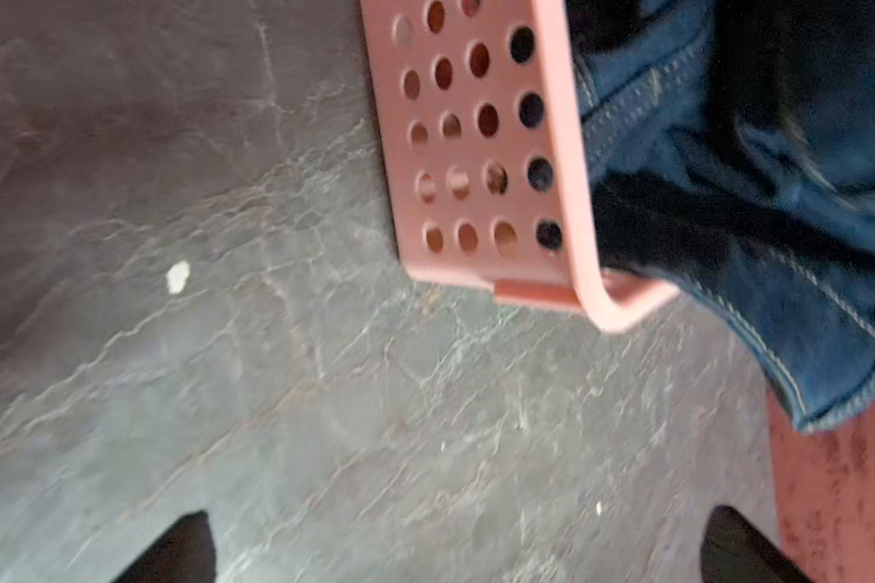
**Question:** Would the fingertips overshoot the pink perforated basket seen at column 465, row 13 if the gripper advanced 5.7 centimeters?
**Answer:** No.

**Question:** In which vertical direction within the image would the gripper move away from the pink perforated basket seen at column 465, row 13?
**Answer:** Down.

